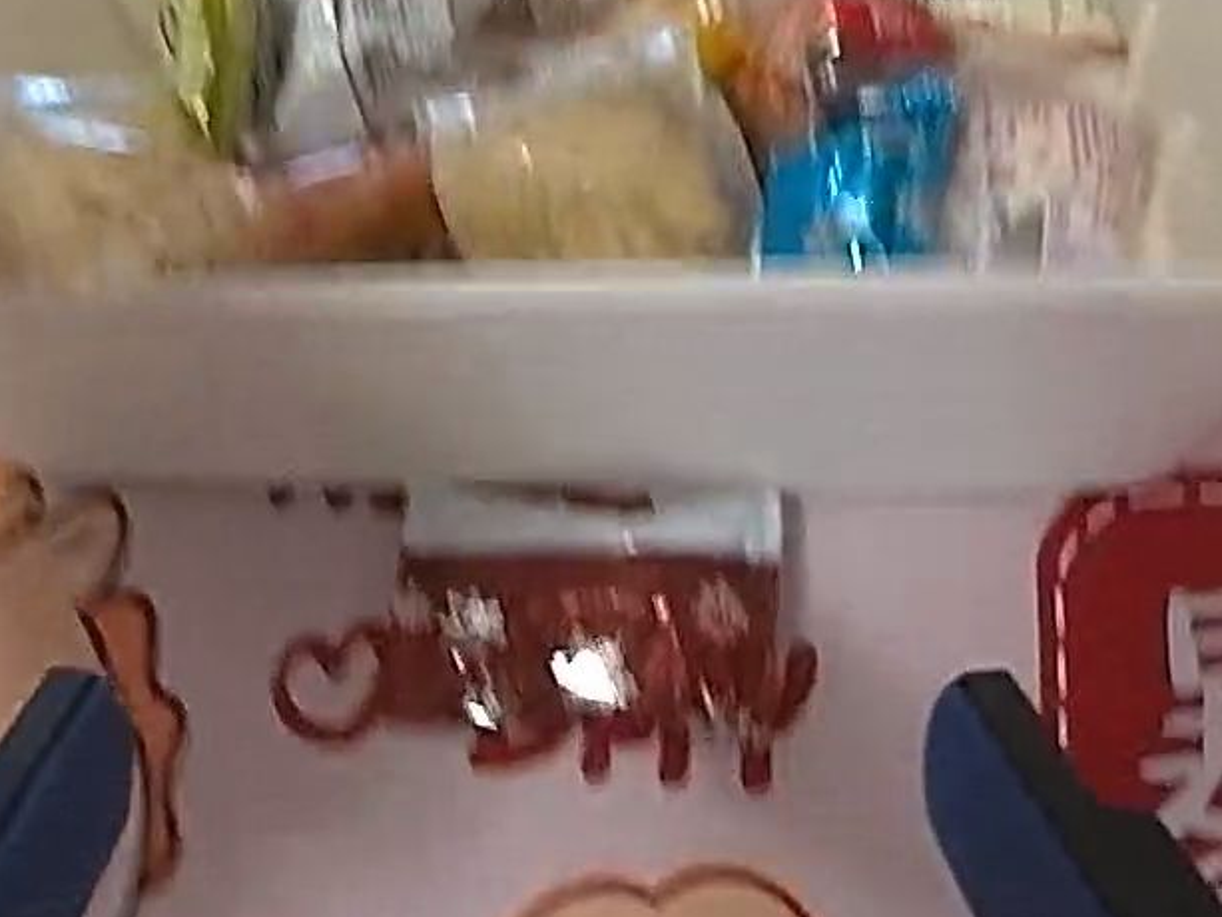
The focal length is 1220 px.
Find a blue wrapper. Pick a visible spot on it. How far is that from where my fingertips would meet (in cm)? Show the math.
Where the fingertips would meet: pixel (537, 691), depth ~ 12.9 cm
Blue wrapper: pixel (860, 194), depth ~ 23.0 cm
Ahead = object depth - fingertip depth = 23.0 - 12.9 = 10.1 cm
Right of the fingertips ~ 6.4 cm
Down from the fingertips ~ -6.8 cm
Straight-line distance = sqrt(ahead**2 + right**2 + down**2) = sqrt(10.1**2 + 6.4**2 + (-6.8)**2) = 13.8 cm
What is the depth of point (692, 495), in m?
0.25
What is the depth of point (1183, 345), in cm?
18.6
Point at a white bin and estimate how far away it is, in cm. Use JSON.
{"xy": [826, 381], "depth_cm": 21.1}
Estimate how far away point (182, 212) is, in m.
0.28
